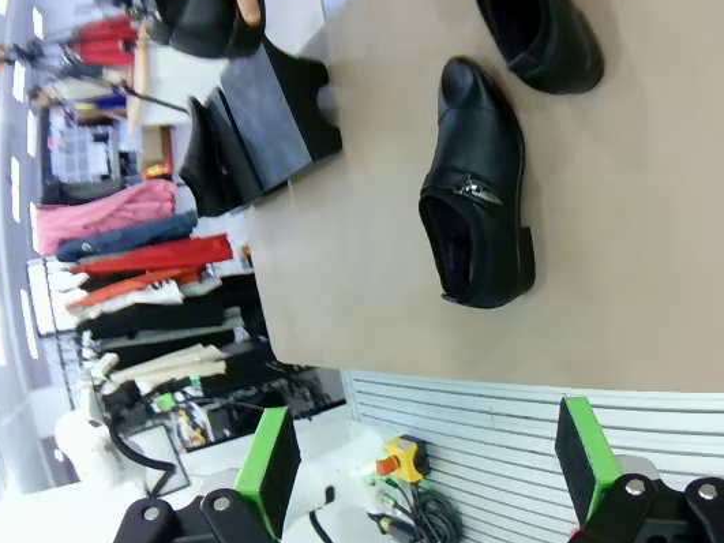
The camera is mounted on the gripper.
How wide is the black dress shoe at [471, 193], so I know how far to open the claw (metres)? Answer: 0.102 metres
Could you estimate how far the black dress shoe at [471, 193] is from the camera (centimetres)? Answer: 47.2 centimetres
